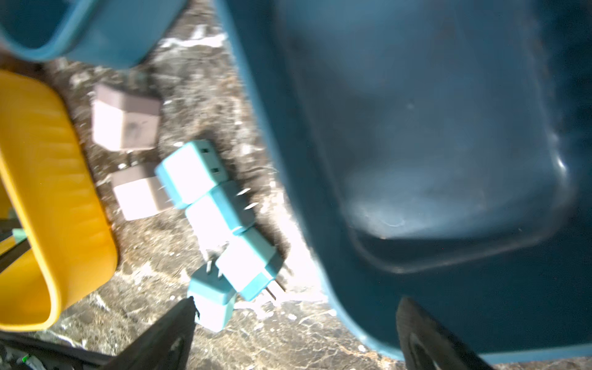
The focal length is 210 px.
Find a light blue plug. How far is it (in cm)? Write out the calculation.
Position in the image: (190, 171)
Opposite edges: (165, 189), (217, 155)
Apparent size = sqrt((217 - 165)**2 + (189 - 155)**2) = 62 px
True size ~ 5.2 cm
Distance from the camera = focal length * true size / apparent size = 210 * 5.2 / 62 = 17.6 cm
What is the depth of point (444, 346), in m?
0.066
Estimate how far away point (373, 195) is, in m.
0.159
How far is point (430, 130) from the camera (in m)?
0.142
